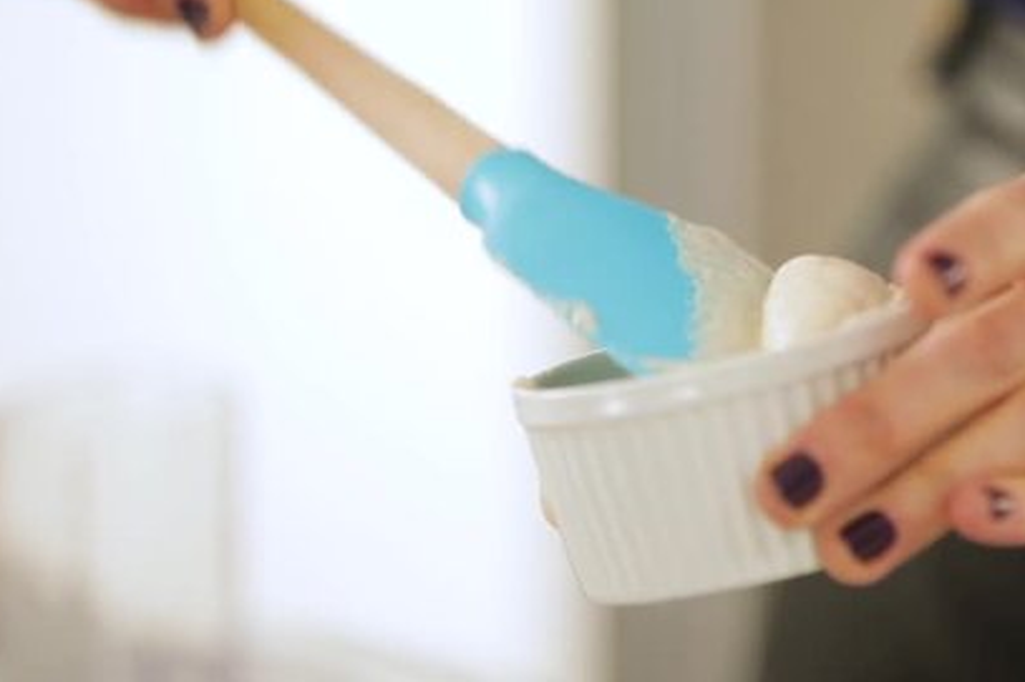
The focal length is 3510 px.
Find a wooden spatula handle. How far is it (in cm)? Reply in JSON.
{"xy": [366, 86], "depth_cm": 82.8}
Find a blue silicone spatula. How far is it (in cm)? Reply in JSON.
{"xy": [542, 210], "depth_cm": 77.7}
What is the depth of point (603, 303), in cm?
77.1
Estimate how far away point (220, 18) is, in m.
0.85
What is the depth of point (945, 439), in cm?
72.3
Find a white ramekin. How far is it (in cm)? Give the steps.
Location: (686, 461)
Edges: (560, 527), (917, 330)
Apparent size = sqrt((917 - 560)^2 + (527 - 330)^2) = 408 px
Physical size: about 8.6 cm
Depth = focal length * physical size / apparent size = 3510 * 8.6 / 408 = 74.0 cm
